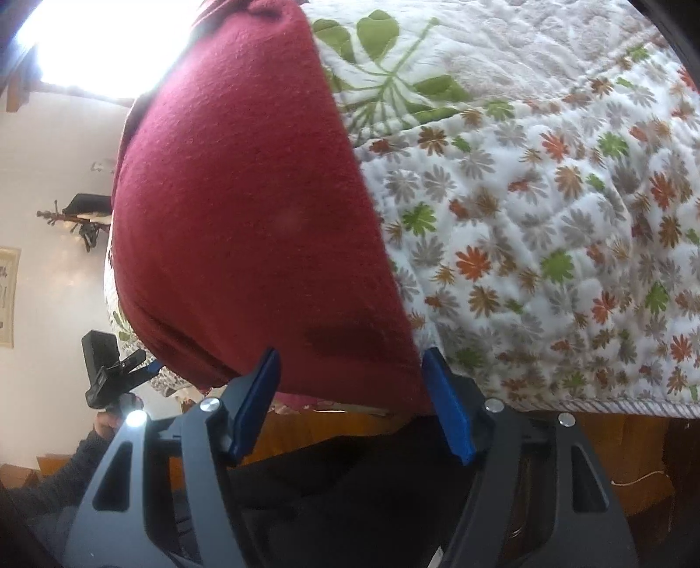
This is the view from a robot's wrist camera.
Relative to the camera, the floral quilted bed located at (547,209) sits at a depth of 3.1 in.
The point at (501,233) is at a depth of 3.5 in.
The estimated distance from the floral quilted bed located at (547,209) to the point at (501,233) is 0.8 in.
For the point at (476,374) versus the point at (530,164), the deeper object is the point at (476,374).
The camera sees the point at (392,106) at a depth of 3.3 in.
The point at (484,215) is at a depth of 3.6 in.
